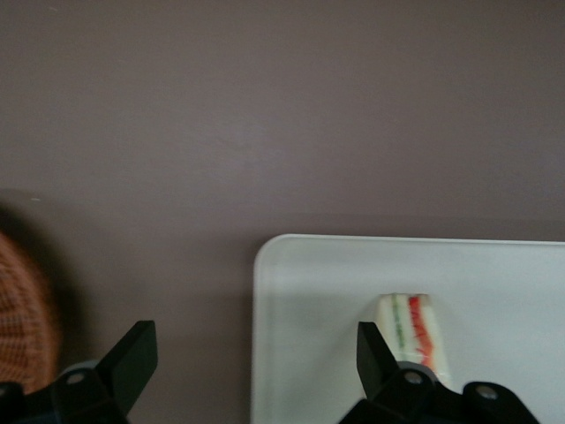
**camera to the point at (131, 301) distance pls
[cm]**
34.2 cm

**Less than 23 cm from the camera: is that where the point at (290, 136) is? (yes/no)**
no

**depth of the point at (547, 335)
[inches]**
13.6 in

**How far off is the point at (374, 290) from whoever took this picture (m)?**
0.341 m

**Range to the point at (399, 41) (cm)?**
32.9 cm

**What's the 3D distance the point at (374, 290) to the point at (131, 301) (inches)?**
9.6 in

